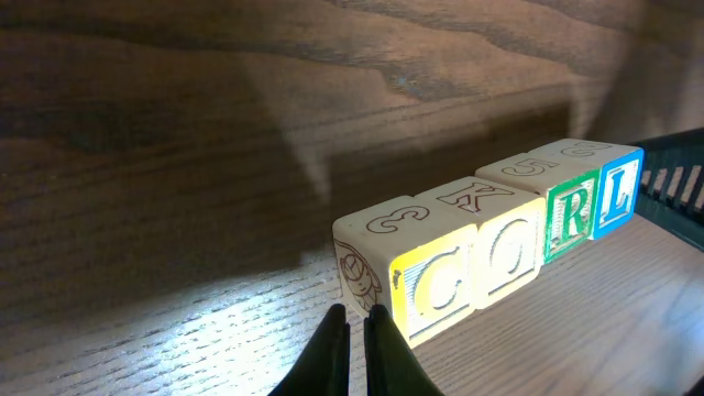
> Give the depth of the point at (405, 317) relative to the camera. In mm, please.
91 mm.
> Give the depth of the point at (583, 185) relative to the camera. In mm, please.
120 mm.
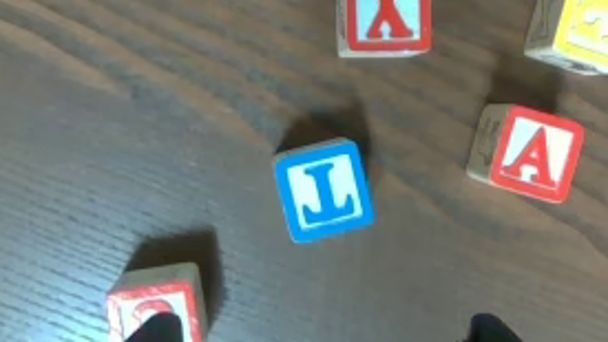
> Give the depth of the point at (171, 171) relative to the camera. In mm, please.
280 mm.
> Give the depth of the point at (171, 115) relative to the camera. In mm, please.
278 mm.
